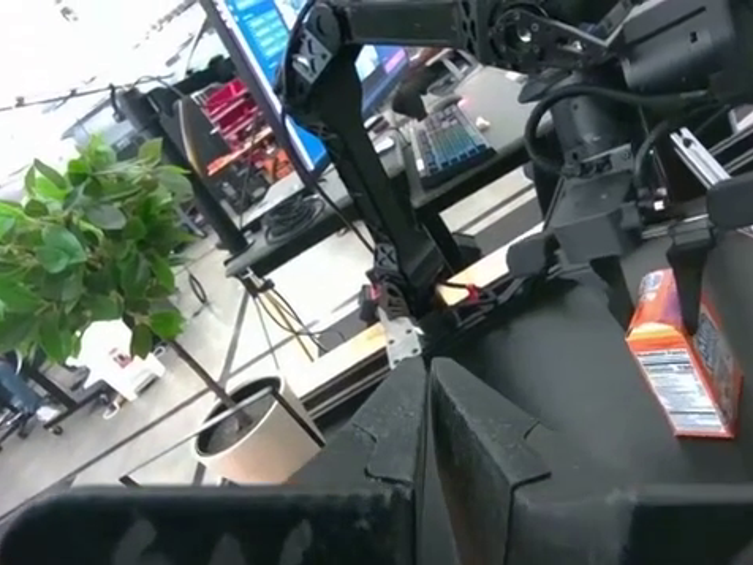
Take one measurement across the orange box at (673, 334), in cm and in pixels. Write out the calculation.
Real size ≈ 13.9 cm
Edge pixels: (644, 277), (727, 437)
Size in pixels = √((727 - 644)² + (437 - 277)²) = 180 px
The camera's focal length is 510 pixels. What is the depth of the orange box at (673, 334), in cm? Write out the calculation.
Distance from the camera = focal length × real size / size in pixels = 510 × 13.9 / 180 = 39.4 cm
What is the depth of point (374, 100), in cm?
115.3
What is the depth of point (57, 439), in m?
4.023
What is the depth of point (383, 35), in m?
0.427
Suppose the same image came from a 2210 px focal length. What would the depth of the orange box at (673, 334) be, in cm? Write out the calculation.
Distance from the camera = focal length × real size / size in pixels = 2210 × 13.9 / 180 = 170.7 cm
